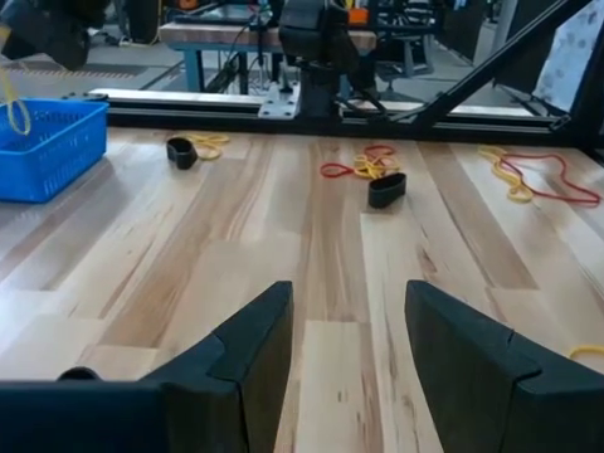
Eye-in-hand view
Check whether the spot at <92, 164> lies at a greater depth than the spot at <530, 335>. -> yes
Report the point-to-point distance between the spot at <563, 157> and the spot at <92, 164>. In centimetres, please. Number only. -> 58
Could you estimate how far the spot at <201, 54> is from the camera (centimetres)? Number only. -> 155
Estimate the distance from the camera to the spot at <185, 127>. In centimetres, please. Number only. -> 57
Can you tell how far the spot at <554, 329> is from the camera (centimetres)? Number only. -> 27
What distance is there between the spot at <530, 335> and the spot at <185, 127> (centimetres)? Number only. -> 48
